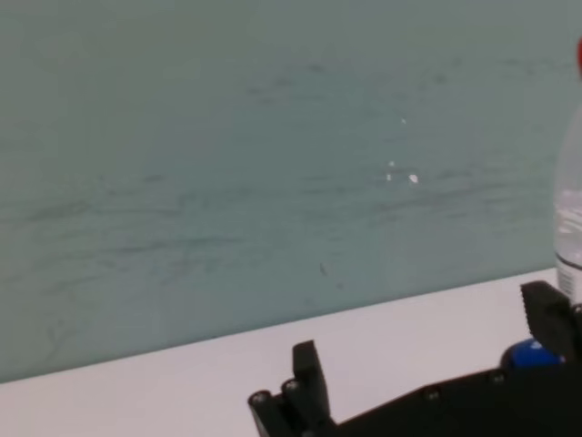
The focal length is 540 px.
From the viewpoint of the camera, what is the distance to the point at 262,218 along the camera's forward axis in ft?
1.72

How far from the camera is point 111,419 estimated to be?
0.41m

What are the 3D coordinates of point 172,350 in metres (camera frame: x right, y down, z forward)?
(-0.119, 0.116, 0.519)

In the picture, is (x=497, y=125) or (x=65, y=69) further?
(x=497, y=125)

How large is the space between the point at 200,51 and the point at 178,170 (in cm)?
10.6

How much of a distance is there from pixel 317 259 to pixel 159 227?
157mm

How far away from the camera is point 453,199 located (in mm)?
566

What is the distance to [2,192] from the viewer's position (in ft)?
1.54

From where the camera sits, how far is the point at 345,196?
21.21 inches

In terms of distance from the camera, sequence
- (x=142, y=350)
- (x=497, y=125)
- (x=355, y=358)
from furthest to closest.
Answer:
(x=497, y=125), (x=142, y=350), (x=355, y=358)

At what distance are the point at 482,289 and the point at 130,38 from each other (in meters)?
0.42

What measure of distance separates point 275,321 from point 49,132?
26.9 centimetres

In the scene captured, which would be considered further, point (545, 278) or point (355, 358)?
point (545, 278)

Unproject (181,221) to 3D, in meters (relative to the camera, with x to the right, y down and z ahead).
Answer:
(-0.108, -0.007, 0.507)

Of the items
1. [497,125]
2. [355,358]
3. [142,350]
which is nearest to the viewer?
[355,358]

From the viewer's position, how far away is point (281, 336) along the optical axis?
519 mm

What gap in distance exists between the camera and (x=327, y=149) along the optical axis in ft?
1.72

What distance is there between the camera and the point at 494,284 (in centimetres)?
58.3

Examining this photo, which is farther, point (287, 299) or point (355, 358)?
point (287, 299)

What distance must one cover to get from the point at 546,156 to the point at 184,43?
38.4 cm

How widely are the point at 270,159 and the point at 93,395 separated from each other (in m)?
0.26

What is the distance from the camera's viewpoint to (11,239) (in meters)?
0.48

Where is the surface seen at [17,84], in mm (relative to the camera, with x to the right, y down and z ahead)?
(-230, -119, 454)
